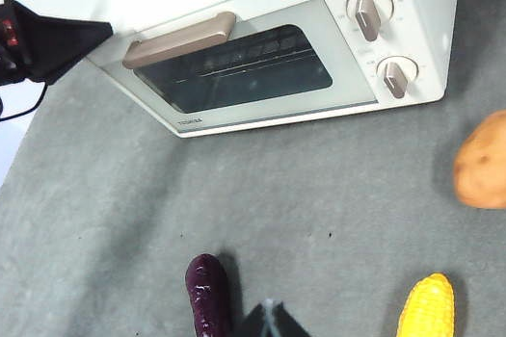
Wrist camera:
Input: In this image, how far are the gripper's fingertips from the potato near [501, 160]?
Output: That's about 11.4 in.
